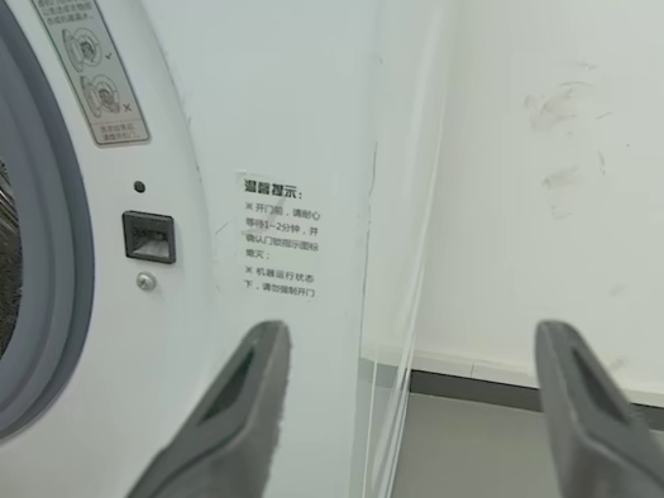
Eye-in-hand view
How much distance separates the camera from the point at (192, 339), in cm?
29.8
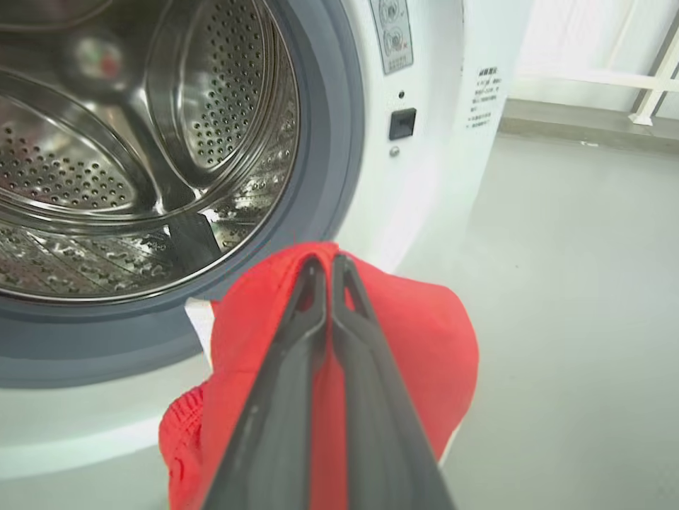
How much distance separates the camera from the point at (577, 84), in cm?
163.2
